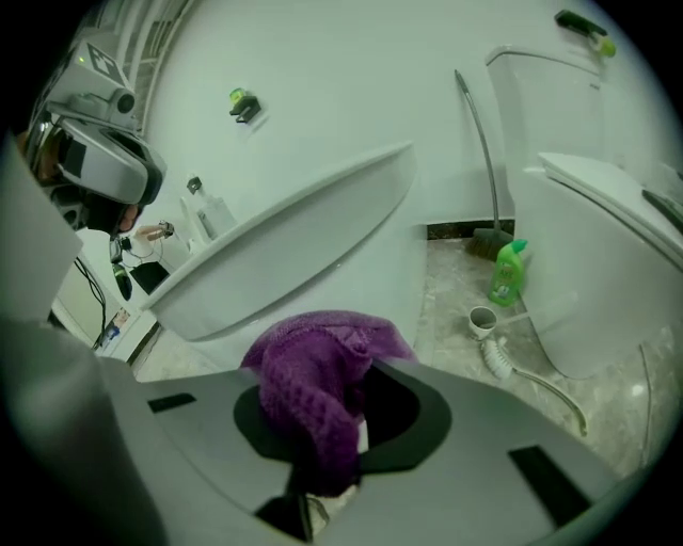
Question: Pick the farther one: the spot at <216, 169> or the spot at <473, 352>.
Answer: the spot at <216, 169>

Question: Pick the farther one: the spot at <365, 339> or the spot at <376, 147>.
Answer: the spot at <376, 147>

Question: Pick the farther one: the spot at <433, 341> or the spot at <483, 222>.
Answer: the spot at <483, 222>

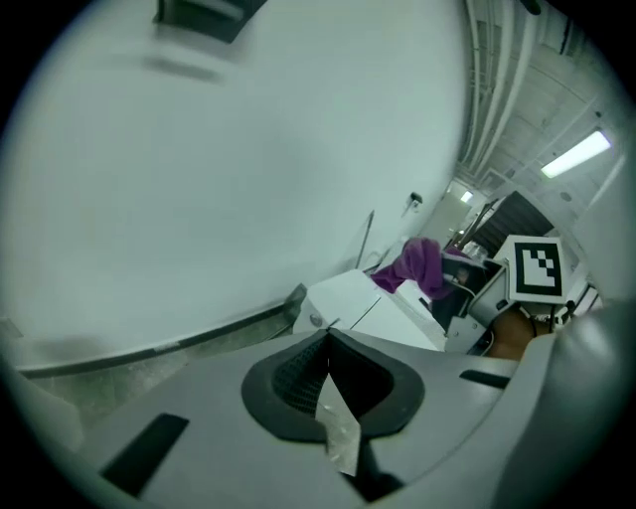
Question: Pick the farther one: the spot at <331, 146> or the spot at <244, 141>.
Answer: the spot at <331, 146>

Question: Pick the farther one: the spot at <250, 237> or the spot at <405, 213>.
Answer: the spot at <405, 213>

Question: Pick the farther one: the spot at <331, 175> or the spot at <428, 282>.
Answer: the spot at <331, 175>

